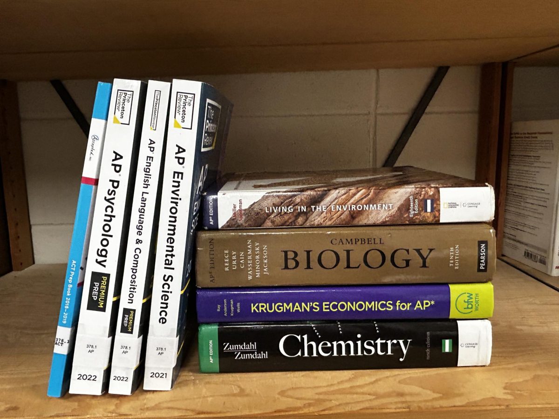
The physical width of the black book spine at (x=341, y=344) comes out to 1.7 inches.
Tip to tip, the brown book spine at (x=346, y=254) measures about 10.9 inches.
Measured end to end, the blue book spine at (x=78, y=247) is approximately 11.0 inches.
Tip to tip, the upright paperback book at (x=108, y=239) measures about 11.0 inches.
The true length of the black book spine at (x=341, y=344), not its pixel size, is 10.7 inches.
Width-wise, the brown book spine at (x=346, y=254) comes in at 2.0 inches.
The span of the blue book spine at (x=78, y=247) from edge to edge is 0.6 inches.
